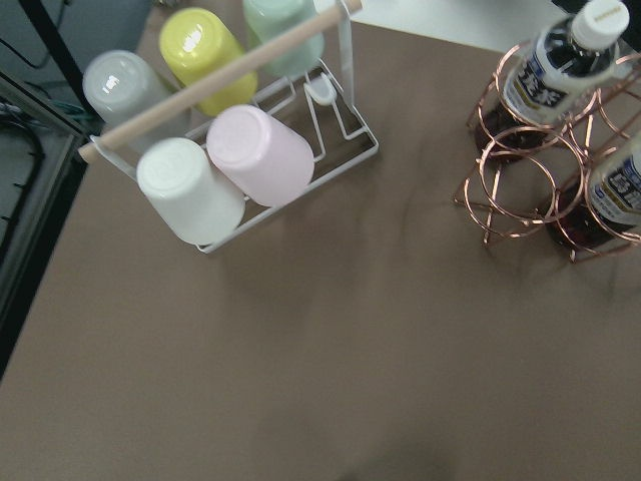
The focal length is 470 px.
From the lens, the point at [152, 195] is about 35.9 cm away.
A string stretched from the point at [344, 249] to the point at [365, 420] would measure 18.8 cm.
The point at [634, 454] has a depth from the camera of 44.9 cm.
The estimated depth of the point at [358, 191] from the camera is 55.5 cm.
The point at [358, 191] and the point at [634, 454] are 38.7 cm apart.
